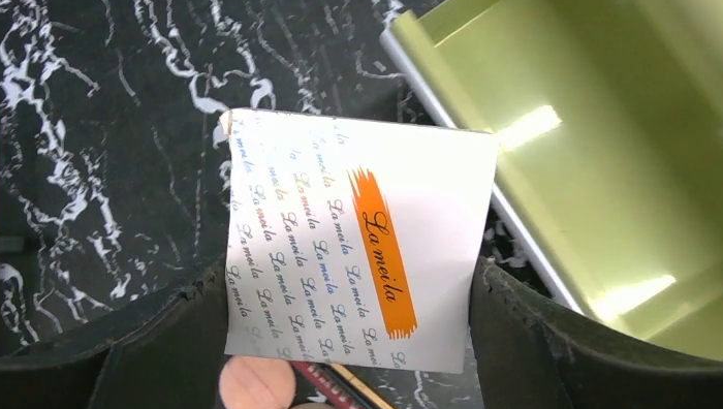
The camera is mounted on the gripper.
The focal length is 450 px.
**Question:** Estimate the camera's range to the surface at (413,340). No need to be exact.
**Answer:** 14 centimeters

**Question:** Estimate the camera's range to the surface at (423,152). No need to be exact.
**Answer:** 13 centimeters

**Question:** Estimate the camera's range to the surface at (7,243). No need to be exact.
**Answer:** 34 centimeters

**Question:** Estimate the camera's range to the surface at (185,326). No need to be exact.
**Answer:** 10 centimeters

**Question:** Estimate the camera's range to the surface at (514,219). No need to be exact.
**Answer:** 23 centimeters

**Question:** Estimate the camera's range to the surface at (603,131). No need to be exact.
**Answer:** 28 centimeters

